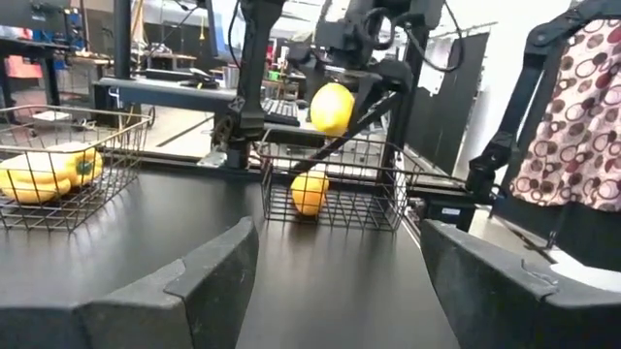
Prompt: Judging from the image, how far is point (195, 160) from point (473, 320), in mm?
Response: 739 millimeters

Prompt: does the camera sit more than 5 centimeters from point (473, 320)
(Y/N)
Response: Y

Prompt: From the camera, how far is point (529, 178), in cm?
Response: 257 centimeters

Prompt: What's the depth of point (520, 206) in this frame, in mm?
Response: 2694 millimeters

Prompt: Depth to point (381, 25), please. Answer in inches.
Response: 18 inches

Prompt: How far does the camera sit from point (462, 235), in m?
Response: 0.09 meters

